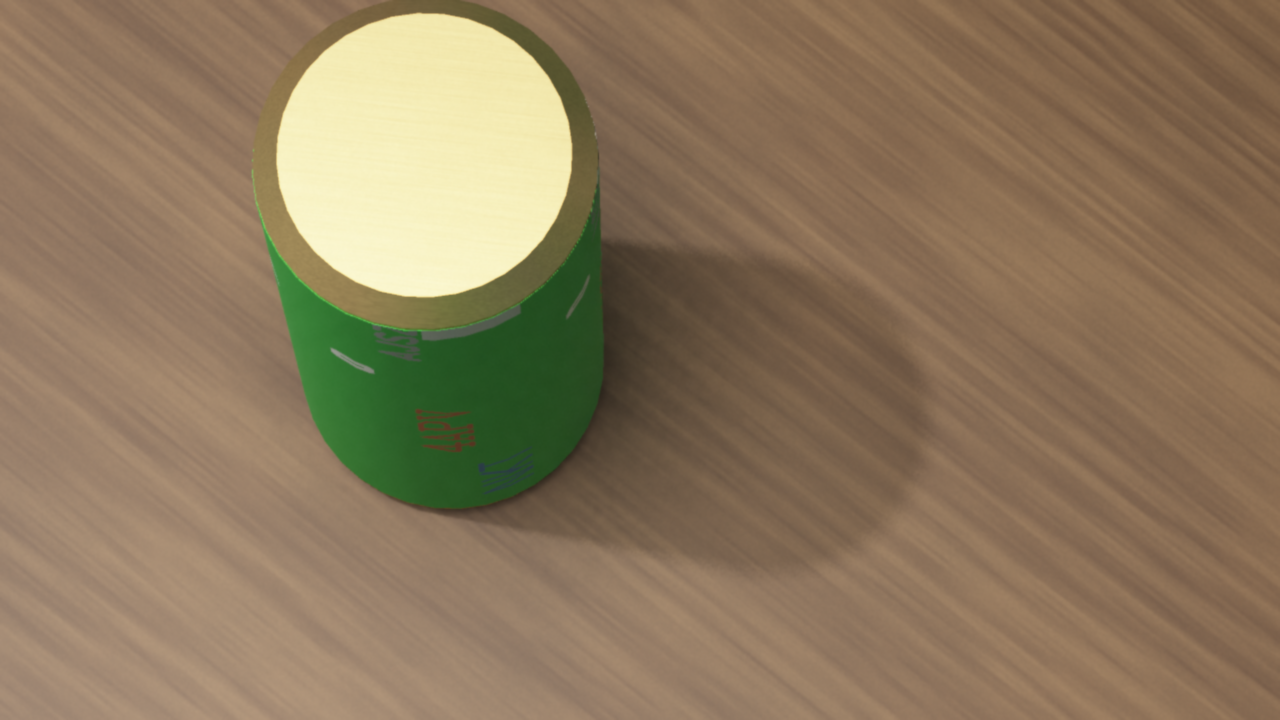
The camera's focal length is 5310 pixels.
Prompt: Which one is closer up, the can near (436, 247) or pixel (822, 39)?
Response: the can near (436, 247)

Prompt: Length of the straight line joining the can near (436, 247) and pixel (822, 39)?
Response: 17 centimeters

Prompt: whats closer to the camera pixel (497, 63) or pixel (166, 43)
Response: pixel (497, 63)

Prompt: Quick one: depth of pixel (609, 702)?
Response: 92 centimeters

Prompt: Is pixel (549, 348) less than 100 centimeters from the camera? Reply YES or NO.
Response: YES

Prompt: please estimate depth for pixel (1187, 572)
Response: 93 centimeters

